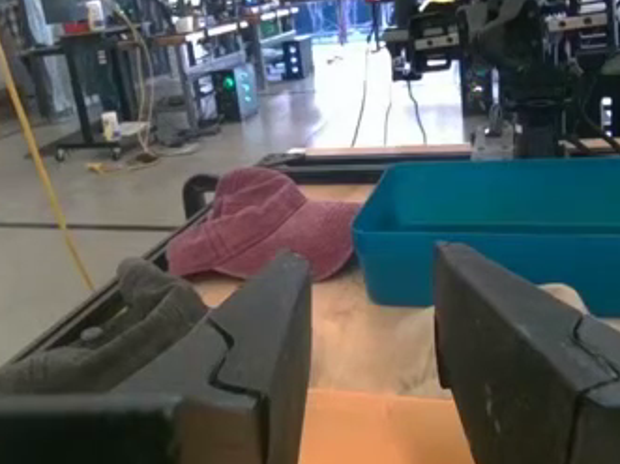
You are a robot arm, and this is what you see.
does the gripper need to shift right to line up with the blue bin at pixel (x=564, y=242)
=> Yes
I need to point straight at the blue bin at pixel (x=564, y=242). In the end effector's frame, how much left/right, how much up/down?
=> 16.4 centimetres right, 14.4 centimetres down
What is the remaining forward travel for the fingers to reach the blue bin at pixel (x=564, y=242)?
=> 27.5 centimetres
